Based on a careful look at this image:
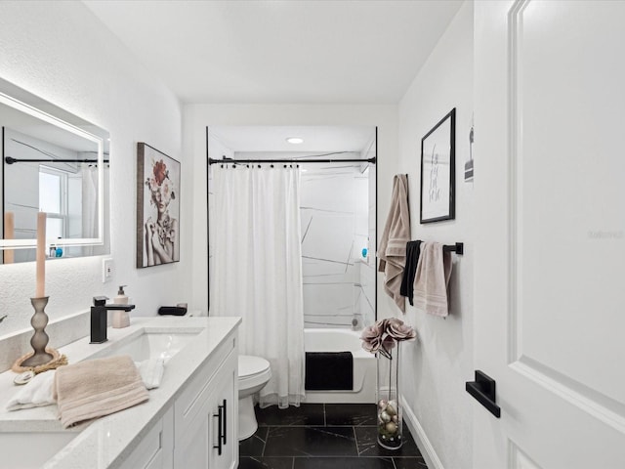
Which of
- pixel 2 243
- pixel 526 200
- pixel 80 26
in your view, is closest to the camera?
pixel 526 200

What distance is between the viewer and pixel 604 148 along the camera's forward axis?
543 millimetres

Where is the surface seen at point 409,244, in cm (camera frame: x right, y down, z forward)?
(57, 6, 215)

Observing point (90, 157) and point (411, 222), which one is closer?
point (90, 157)

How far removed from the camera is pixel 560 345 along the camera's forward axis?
25.0 inches

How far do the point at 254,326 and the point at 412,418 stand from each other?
1.28 meters

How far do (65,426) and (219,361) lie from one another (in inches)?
29.4

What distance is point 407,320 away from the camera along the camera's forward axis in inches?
103

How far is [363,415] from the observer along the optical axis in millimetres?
2641

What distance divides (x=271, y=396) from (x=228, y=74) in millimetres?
2322

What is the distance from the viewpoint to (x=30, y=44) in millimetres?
1327

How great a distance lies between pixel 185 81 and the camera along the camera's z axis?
243cm

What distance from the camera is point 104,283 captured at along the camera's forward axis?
5.84ft

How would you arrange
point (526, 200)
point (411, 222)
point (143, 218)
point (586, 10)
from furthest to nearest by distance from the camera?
point (411, 222) → point (143, 218) → point (526, 200) → point (586, 10)

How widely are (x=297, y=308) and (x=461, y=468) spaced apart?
1.50 m

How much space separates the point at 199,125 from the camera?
2855mm

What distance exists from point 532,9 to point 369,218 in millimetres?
2793

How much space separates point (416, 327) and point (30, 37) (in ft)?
7.85

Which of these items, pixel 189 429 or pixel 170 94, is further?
pixel 170 94

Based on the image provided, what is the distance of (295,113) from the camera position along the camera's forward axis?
285 centimetres

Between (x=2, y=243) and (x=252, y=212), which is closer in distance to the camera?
(x=2, y=243)

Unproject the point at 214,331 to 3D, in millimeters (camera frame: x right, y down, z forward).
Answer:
(-444, 440, 1652)

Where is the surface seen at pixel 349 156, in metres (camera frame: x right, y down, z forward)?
(0.40, -0.85, 4.00)
